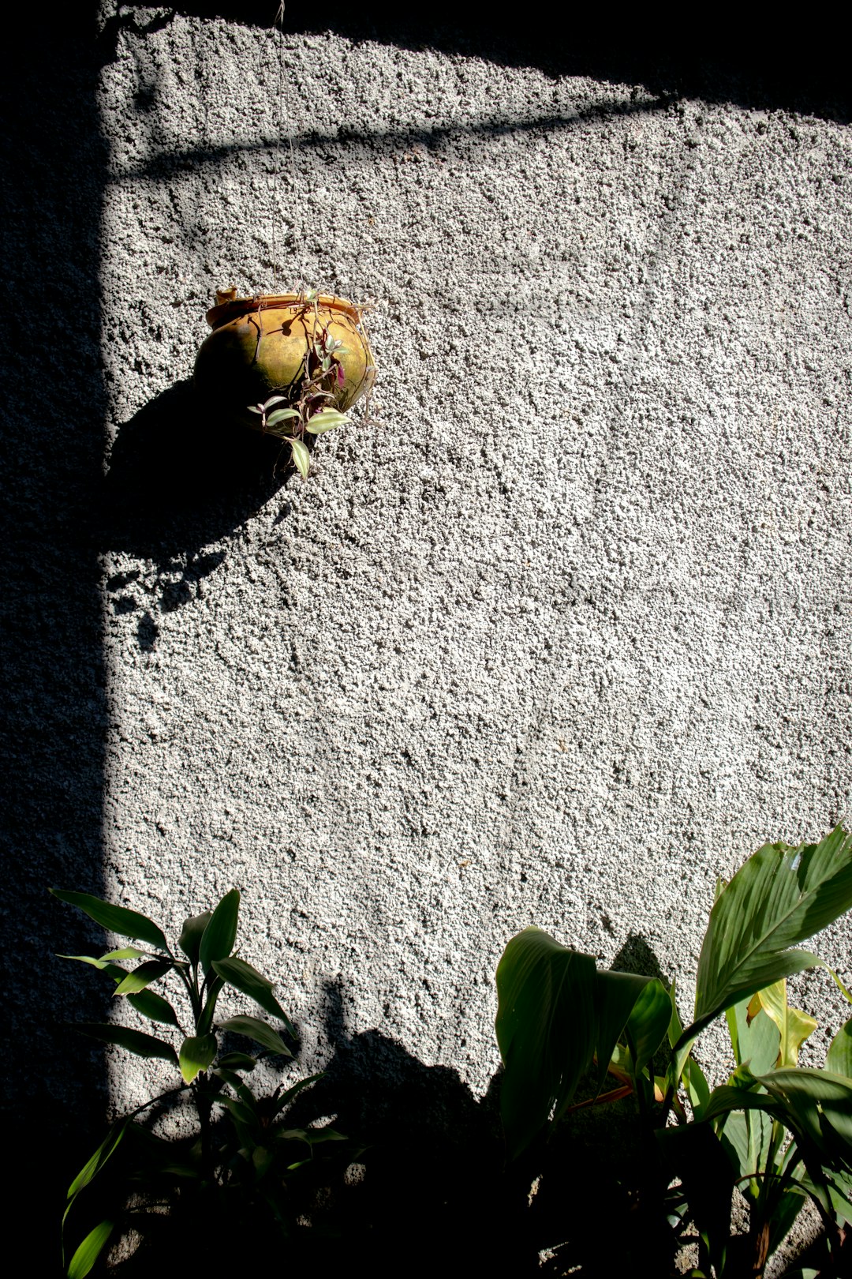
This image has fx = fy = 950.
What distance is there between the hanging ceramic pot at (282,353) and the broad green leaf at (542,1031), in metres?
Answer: They're about 0.843 m apart.
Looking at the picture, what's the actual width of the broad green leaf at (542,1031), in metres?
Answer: Probably around 0.125 m.
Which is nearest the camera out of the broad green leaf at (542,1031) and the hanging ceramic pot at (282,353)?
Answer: That would be the broad green leaf.
